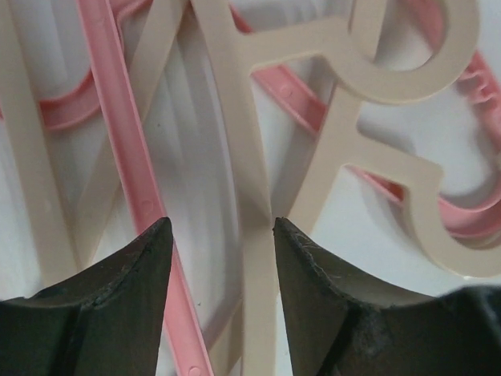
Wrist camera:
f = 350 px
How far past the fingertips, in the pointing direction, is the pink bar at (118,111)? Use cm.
5.2
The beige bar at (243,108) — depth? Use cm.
16.9
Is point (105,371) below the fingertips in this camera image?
yes
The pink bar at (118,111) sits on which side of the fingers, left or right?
left
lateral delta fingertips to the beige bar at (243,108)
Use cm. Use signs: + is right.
+1.0
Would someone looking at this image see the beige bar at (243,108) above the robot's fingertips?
yes
